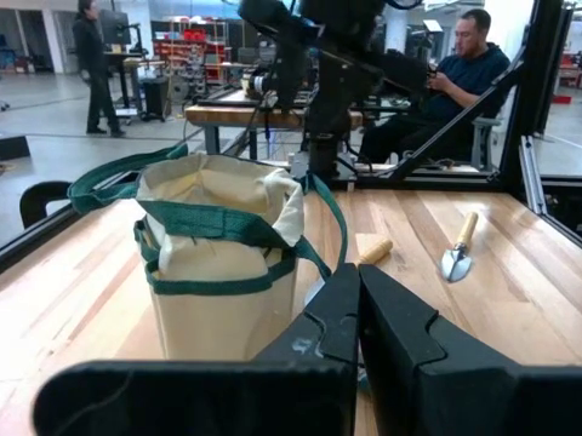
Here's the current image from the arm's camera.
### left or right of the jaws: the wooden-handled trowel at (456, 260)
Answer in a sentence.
To bring the tool in line with the wooden-handled trowel at (456, 260), nudge it right.

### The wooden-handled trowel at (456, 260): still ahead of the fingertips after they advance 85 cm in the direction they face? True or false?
false

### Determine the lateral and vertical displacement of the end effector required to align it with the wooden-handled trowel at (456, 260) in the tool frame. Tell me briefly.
Shift 16.2 cm right and 16.7 cm down.

